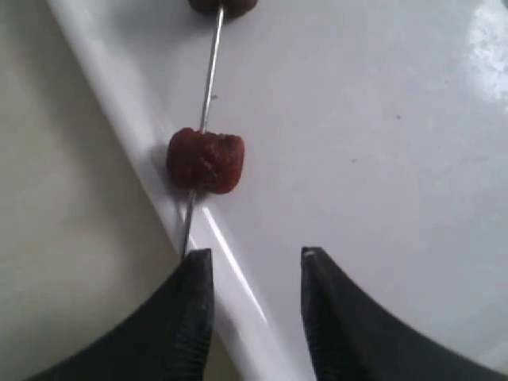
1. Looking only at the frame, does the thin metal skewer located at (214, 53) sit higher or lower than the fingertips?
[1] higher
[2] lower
1
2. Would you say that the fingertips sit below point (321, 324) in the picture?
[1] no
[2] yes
1
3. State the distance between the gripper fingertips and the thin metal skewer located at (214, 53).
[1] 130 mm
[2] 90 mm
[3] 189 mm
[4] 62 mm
2
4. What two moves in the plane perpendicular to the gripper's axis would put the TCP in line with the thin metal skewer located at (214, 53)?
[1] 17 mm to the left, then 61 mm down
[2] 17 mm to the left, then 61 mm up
2
